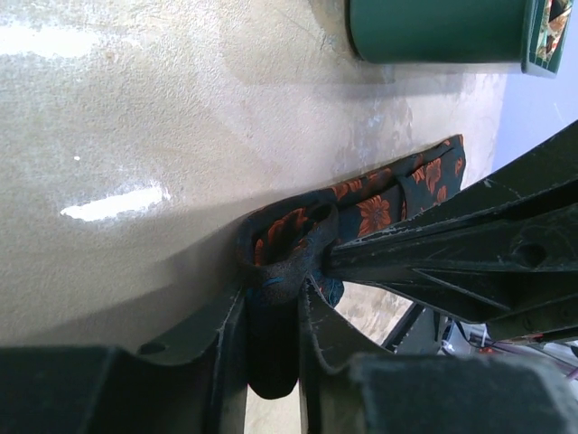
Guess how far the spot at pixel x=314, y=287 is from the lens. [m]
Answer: 0.121
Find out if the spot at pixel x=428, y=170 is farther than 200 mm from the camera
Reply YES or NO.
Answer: YES
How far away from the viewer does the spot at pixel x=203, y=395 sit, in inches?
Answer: 2.6
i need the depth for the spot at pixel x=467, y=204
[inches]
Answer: 5.3
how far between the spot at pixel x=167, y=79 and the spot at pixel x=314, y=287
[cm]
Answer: 8.3
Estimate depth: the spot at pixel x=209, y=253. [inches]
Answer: 5.4
